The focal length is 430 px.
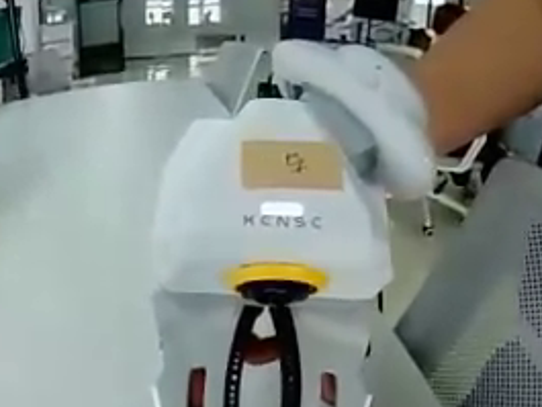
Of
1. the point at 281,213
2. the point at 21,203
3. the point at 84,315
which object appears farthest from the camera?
the point at 21,203

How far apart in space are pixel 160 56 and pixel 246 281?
5661mm

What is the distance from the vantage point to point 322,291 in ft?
0.394

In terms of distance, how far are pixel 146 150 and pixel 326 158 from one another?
652mm

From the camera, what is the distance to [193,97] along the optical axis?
1.200 metres

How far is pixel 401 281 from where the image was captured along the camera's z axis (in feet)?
5.375

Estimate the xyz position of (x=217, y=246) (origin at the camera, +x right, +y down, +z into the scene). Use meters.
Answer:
(-0.013, 0.011, 0.107)

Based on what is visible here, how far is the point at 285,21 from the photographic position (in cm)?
533.9

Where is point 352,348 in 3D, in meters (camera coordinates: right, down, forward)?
(0.032, 0.055, 0.156)

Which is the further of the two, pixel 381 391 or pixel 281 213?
pixel 381 391

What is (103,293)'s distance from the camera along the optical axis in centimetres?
34.4

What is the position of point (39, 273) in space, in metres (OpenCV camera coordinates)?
(-0.223, 0.059, 0.369)

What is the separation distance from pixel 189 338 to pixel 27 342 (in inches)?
8.20

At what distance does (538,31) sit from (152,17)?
5.623 metres

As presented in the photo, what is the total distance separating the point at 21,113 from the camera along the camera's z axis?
3.787 ft

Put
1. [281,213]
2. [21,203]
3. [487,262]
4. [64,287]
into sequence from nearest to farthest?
1. [281,213]
2. [487,262]
3. [64,287]
4. [21,203]

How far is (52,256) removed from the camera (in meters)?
0.397

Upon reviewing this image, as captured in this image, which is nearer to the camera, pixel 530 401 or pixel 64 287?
pixel 530 401

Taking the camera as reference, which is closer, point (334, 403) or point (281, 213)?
point (281, 213)

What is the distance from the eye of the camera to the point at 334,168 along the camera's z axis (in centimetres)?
11.1

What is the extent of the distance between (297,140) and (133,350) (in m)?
0.232

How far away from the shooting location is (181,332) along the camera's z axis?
15.5 cm

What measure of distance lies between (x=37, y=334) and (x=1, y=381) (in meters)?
0.053
